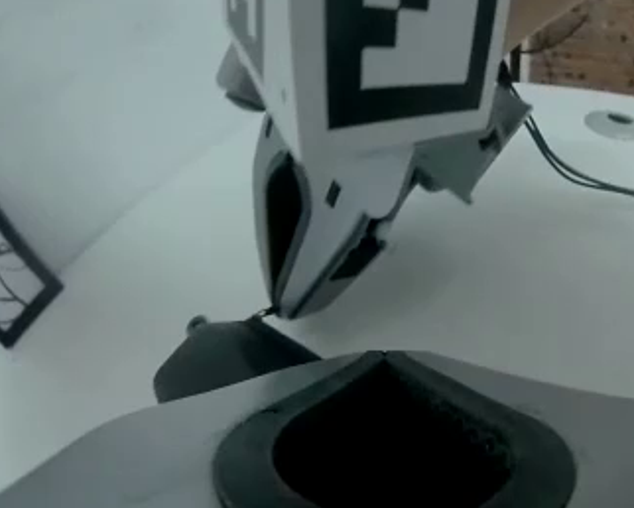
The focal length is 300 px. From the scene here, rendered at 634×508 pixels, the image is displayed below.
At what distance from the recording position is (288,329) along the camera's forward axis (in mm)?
190

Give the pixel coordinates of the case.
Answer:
(233, 355)

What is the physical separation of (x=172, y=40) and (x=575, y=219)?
49.6 centimetres

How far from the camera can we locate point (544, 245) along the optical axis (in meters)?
0.156

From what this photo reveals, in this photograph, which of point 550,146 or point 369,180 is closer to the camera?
point 369,180

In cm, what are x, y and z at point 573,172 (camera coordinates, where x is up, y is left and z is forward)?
(6.0, -20.2, 17.5)

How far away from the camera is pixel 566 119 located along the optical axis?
0.217 meters

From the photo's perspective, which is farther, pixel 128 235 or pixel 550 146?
pixel 128 235

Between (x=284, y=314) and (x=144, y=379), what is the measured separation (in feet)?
0.407

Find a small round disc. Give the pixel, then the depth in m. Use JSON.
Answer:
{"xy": [613, 121], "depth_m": 0.189}

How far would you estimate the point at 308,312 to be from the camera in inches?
6.34

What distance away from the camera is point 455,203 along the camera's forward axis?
0.205 meters

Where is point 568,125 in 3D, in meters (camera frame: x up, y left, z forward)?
(0.123, -0.246, 0.210)

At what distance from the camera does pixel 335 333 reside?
0.176 meters

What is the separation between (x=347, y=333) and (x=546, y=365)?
0.108 meters

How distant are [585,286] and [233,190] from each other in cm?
32.8

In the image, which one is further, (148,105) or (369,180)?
(148,105)

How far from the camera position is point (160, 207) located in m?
0.357

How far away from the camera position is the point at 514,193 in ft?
0.619
